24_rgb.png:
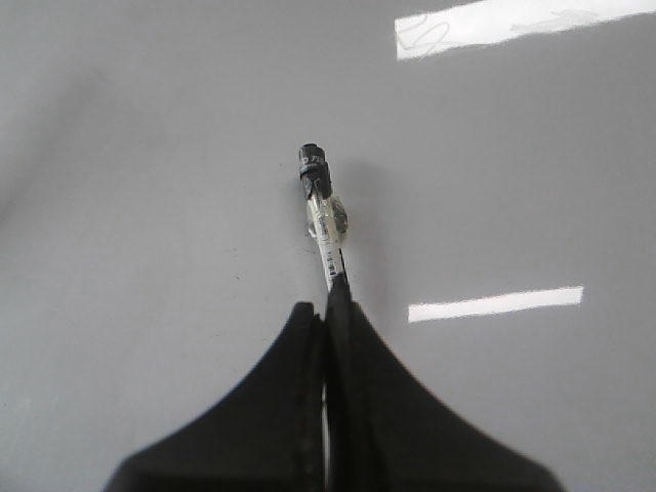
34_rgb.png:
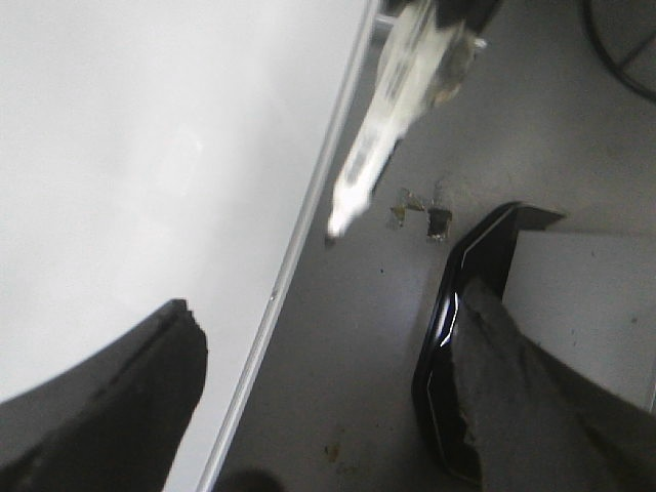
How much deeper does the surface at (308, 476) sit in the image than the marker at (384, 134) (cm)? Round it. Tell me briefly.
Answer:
Roughly 86 cm farther from the camera.
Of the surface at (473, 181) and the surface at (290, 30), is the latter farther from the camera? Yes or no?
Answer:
No
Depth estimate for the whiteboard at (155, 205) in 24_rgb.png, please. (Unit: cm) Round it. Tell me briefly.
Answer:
The depth is 39 cm.
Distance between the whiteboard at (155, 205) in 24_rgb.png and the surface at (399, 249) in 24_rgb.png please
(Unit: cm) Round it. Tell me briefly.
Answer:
It comes to 19 cm.
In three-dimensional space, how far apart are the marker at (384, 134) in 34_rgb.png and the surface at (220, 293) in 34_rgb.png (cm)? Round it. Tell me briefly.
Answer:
I get 26 cm.
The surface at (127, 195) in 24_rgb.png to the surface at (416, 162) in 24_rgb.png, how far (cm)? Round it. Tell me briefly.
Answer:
I'd say 22 cm.
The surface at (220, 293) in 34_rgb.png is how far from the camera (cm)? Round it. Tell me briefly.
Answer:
It's about 40 cm away.
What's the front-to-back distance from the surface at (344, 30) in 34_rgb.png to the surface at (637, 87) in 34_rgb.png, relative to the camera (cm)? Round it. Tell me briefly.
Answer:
68 cm behind.
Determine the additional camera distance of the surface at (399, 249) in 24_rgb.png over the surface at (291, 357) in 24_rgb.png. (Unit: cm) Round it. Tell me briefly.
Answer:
Roughly 27 cm farther from the camera.
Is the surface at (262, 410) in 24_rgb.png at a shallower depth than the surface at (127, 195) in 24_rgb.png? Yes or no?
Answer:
Yes
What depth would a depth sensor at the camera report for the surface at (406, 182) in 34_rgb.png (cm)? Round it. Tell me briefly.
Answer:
Somewhere near 114 cm.
